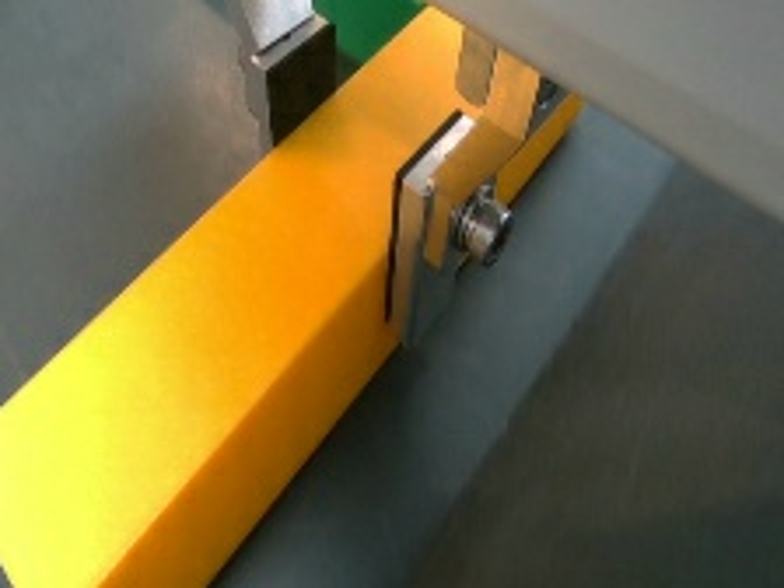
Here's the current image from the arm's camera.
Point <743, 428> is 0.047 m above the table.
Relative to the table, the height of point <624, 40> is 0.102 m.
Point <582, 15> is 0.102 m above the table.
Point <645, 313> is 0.024 m above the table.
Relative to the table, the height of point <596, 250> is 0.000 m.
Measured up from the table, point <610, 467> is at 0.033 m.
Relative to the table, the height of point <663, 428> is 0.037 m.
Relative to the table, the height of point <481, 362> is 0.000 m.
